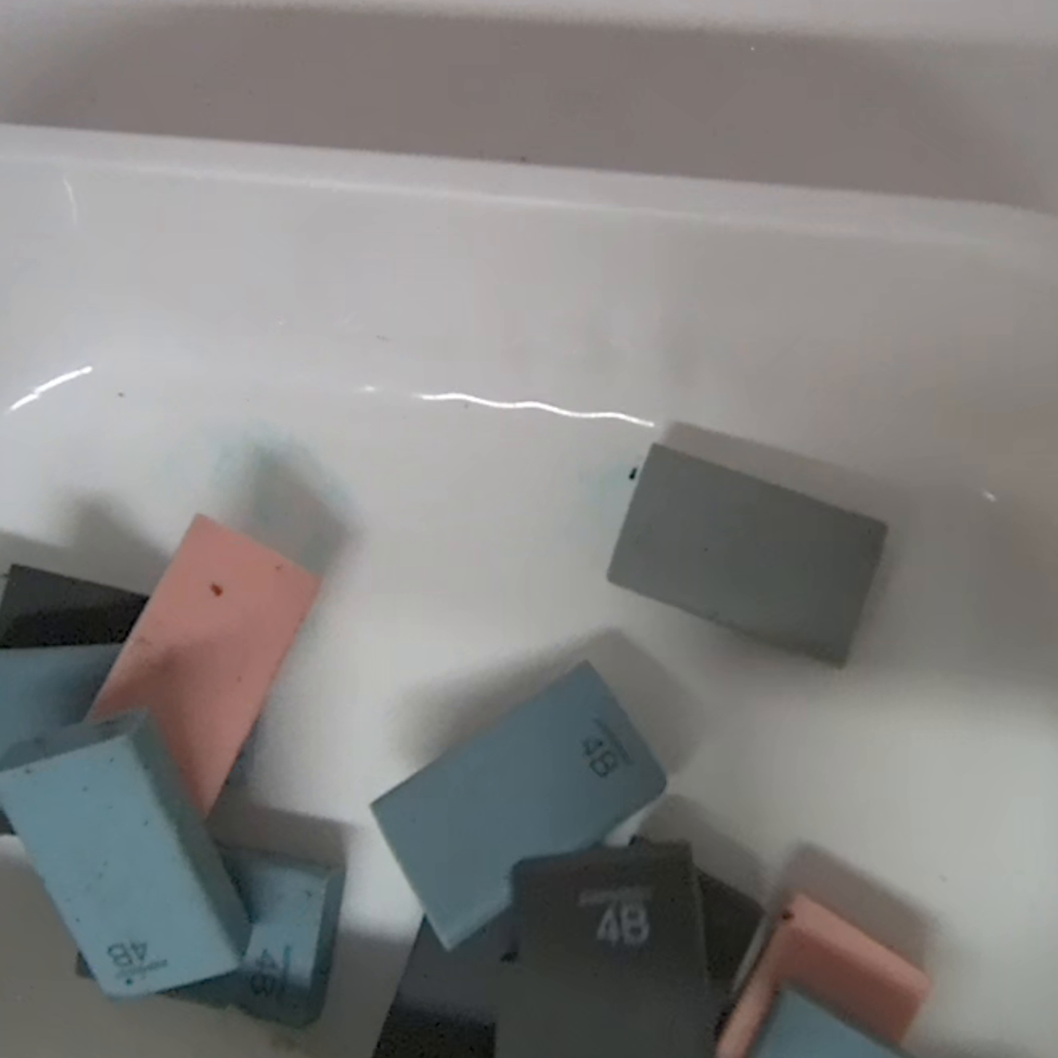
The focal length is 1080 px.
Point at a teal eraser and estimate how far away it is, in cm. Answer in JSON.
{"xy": [288, 893], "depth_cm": 19.2}
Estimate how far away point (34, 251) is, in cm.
18.9
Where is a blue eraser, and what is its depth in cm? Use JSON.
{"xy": [556, 773], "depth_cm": 18.2}
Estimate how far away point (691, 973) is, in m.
0.17
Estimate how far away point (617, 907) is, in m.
0.17
